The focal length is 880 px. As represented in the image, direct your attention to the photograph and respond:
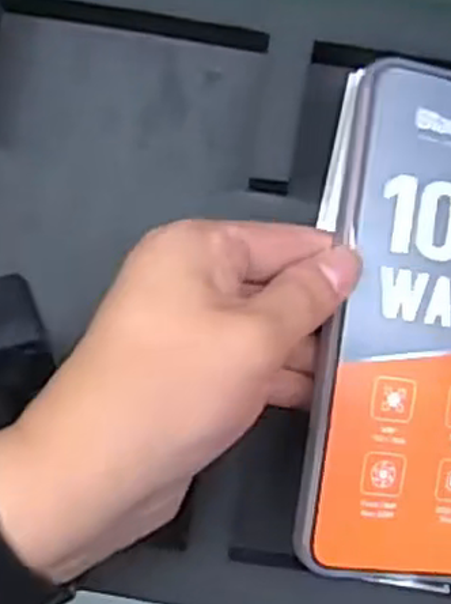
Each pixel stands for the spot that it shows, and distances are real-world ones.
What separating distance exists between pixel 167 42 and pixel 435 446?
0.584 feet

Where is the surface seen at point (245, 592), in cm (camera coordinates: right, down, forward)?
(0.7, 9.9, 29.3)

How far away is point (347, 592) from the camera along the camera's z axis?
11.57 inches

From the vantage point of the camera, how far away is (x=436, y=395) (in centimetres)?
30.1

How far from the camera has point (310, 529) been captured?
0.949 feet

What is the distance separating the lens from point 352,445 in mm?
292

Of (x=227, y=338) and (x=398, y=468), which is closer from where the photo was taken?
(x=227, y=338)

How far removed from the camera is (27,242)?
1.082 feet

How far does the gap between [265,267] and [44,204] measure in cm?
9.6

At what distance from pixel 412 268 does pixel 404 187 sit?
2.7 centimetres

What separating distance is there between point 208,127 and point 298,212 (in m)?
0.046

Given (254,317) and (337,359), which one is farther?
(337,359)

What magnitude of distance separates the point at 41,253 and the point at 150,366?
0.359 feet

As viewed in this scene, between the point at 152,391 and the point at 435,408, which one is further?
the point at 435,408

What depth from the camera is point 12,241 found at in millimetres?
330

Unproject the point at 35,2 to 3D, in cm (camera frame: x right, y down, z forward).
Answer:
(-6.8, -10.7, 31.9)

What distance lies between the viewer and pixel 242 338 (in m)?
0.245

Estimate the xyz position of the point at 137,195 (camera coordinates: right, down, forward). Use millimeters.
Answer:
(-33, -40, 330)

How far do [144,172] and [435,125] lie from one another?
106 millimetres

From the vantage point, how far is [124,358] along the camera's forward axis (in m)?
0.240

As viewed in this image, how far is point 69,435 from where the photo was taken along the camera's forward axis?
233 millimetres
